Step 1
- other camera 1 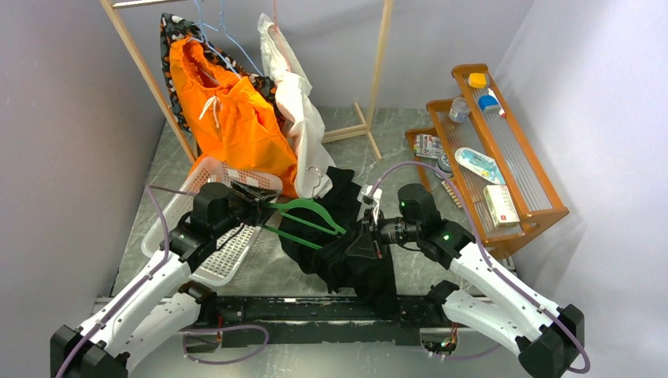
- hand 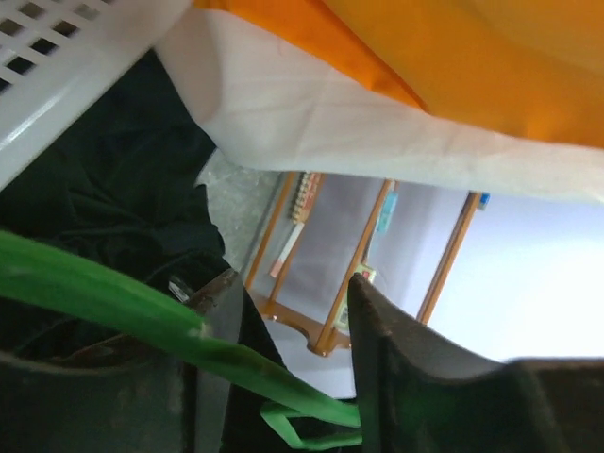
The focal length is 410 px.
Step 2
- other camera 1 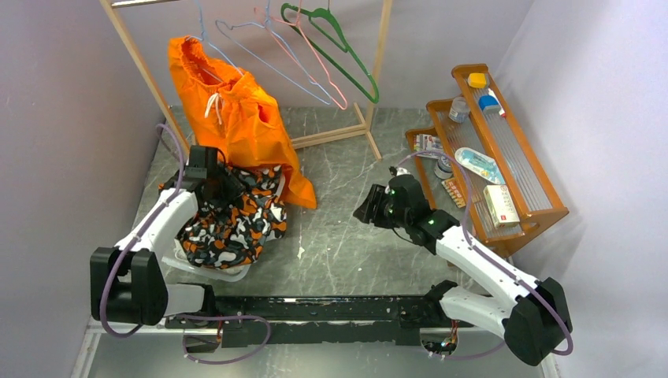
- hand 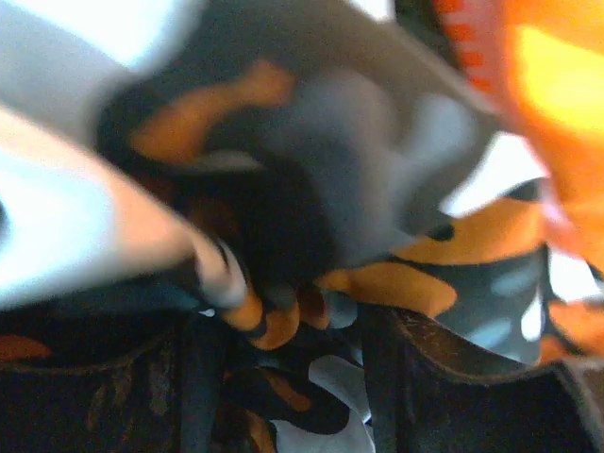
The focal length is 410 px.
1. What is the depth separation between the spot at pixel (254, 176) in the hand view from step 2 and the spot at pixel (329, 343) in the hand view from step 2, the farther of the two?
0.028 m
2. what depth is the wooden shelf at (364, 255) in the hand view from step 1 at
0.705 m
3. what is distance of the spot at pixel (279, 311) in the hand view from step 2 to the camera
0.107 m
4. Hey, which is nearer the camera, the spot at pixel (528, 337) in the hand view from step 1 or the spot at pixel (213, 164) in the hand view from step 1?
the spot at pixel (213, 164) in the hand view from step 1
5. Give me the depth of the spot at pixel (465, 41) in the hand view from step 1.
0.141 m
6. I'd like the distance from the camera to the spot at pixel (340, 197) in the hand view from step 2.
0.092 m
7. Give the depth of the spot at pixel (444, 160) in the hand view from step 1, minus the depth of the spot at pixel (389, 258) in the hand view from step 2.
0.089 m
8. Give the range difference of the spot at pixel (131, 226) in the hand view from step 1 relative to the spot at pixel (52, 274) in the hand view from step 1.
0.236 m
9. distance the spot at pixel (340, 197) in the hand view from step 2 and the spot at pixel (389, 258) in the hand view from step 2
0.022 m
